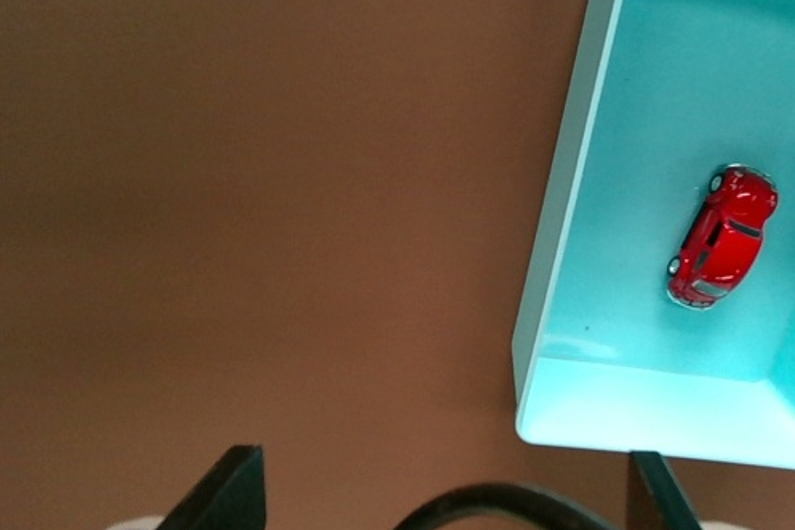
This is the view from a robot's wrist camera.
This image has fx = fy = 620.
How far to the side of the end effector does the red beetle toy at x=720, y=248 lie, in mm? I'd say 175 millimeters to the right.
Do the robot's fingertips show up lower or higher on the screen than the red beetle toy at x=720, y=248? The robot's fingertips are lower in the 2D image.
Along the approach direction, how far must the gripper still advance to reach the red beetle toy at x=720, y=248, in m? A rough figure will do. 0.28 meters.
